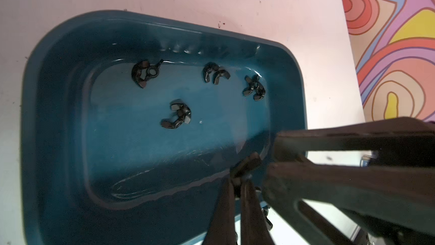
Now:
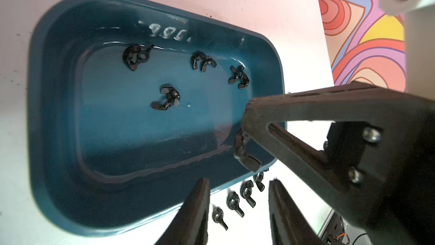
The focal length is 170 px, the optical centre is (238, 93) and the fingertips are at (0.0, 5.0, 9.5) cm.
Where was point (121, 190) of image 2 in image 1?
[129, 217]
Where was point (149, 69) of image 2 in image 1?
[158, 85]
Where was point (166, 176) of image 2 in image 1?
[177, 200]
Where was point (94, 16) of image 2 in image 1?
[100, 36]
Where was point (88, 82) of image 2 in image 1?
[95, 102]
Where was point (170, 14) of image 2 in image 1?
[180, 29]
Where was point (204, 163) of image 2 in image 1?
[217, 183]
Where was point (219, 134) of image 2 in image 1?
[232, 150]
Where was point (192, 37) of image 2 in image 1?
[204, 49]
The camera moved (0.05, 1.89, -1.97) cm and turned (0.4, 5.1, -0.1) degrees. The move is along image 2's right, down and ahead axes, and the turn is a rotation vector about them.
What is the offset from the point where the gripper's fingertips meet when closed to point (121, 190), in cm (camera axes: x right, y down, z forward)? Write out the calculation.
Match in image 1: (129, 217)
Lens distortion: small
Corrected for the turn = (129, 217) rotated by (-0.4, -5.1, 0.1) degrees = (105, 227)
Parallax in y = 227 − 190 = 37 px
Pixels from centre = 227 − 93 = 134 px
Depth = (focal length × move down − pixels from centre × move ahead) / parallax = (170 × 1.89 − 134 × (-1.97)) / 37 = (321.3 − (-263.98)) / 37 = 585.28 / 37 = 15.8 cm
Right of the camera ≈ -10.9 cm
Down from the camera ≈ 8.5 cm
From the fingertips = (right, down, depth) − fingertips = (-10.9, 8.5, 15.8) − (0.0, 5.0, 9.5) = (-10.9, 3.5, 6.3) cm
Between the fingers? no
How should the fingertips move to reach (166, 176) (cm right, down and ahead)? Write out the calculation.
Match in image 1: (177, 200)
Lens distortion: small
Corrected for the turn = (177, 200) rotated by (-0.4, -5.1, 0.1) degrees = (159, 206)
Parallax in y = 206 − 176 = 30 px
Pixels from centre = 206 − 93 = 113 px
Depth = (focal length × move down − pixels from centre × move ahead) / parallax = (170 × 1.89 − 113 × (-1.97)) / 30 = (321.3 − (-222.61)) / 30 = 543.91 / 30 = 18.1 cm
Right of the camera ≈ -7.7 cm
Down from the camera ≈ 8.4 cm
From the fingertips = (right, down, depth) − fingertips = (-7.7, 8.4, 18.1) − (0.0, 5.0, 9.5) = (-7.7, 3.4, 8.6) cm
Between the fingers? no
